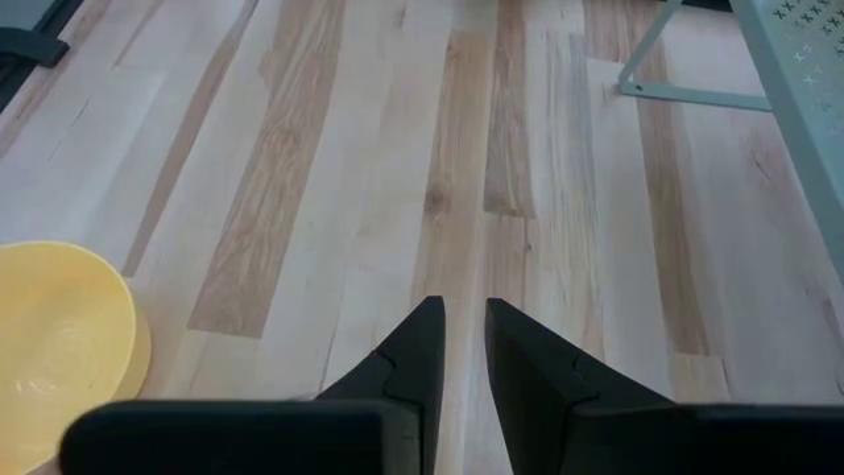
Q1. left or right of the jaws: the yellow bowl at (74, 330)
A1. left

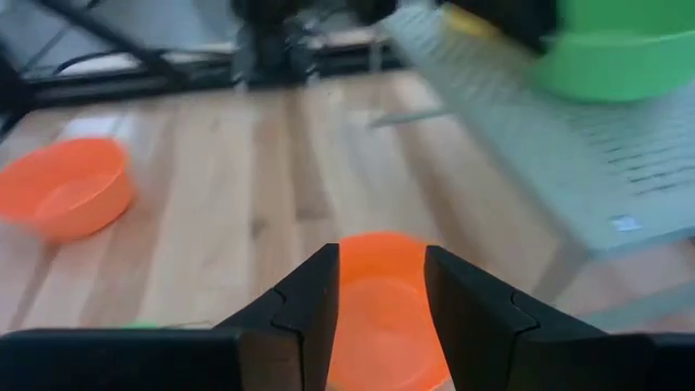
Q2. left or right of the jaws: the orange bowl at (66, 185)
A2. left

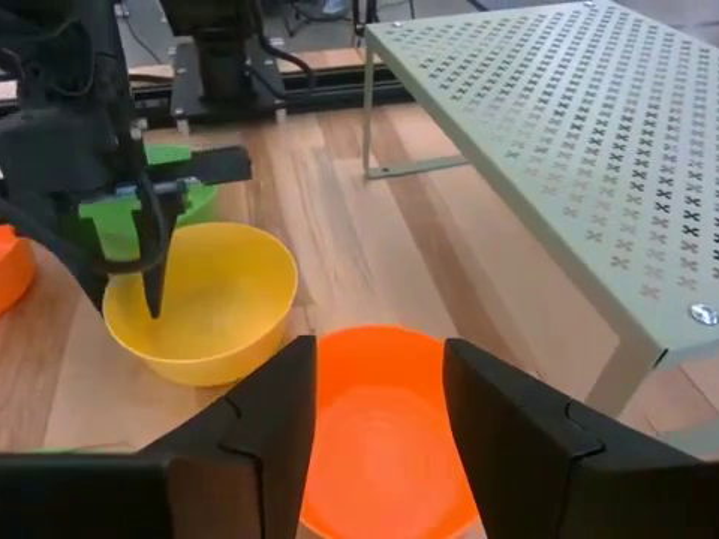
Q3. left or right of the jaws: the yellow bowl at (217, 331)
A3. left

